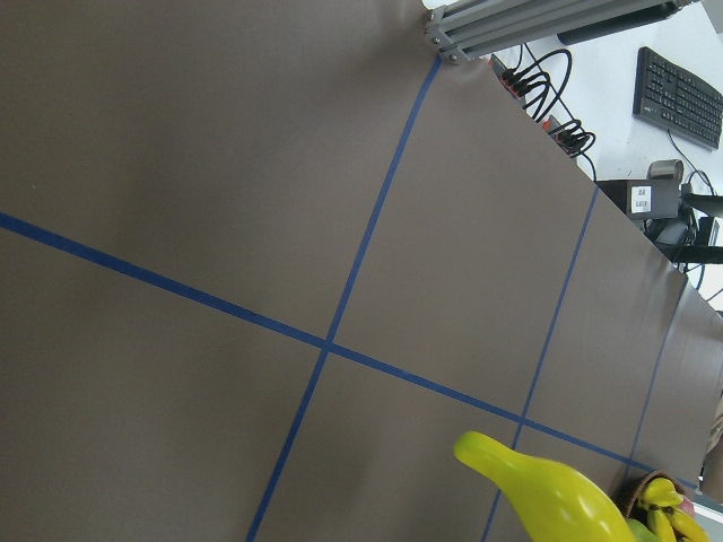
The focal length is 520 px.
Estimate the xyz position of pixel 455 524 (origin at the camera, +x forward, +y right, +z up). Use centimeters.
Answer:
(72.5, 13.0, -34.8)

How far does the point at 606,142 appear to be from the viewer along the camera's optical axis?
1059 mm

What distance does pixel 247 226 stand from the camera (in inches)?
19.53

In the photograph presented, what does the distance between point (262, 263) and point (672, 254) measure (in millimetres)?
1072

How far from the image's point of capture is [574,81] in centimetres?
97.1

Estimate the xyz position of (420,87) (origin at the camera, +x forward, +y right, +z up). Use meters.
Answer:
(0.609, 0.069, 0.216)

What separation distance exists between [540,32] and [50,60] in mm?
449

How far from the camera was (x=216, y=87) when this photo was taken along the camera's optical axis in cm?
46.5

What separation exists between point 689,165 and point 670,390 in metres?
0.58

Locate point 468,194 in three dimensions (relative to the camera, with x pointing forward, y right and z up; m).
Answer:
(0.676, 0.137, 0.101)

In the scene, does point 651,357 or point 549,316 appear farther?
point 651,357

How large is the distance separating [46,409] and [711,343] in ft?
4.45

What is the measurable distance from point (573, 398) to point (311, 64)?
26.91 inches

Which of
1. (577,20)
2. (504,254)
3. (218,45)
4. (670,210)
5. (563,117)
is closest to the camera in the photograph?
(218,45)

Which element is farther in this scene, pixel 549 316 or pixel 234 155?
pixel 549 316

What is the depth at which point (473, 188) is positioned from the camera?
2.232ft

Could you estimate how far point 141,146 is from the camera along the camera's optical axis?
43.2cm

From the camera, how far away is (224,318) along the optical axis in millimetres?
490

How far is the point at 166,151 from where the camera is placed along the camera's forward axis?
445mm

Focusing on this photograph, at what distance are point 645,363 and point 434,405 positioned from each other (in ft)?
1.92

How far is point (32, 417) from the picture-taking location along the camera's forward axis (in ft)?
1.32

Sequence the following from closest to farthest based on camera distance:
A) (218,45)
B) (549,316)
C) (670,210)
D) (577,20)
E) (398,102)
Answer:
1. (218,45)
2. (577,20)
3. (398,102)
4. (549,316)
5. (670,210)

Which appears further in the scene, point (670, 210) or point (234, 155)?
point (670, 210)
